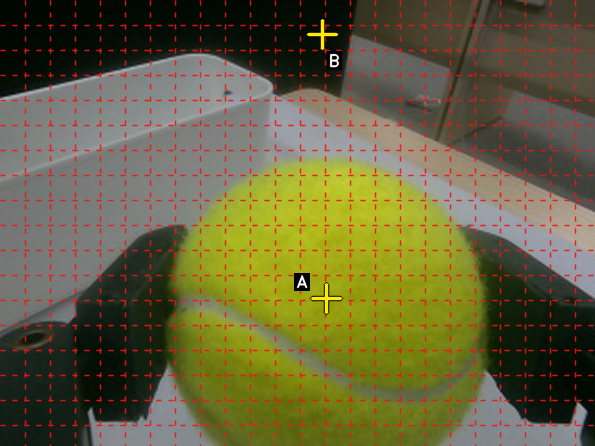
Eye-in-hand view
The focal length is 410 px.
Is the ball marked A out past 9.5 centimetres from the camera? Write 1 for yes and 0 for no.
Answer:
0
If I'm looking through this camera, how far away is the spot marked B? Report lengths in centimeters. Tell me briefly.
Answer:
Looks like 128.2 centimetres.
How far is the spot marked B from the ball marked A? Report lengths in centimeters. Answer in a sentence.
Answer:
It's about 137.0 centimetres.
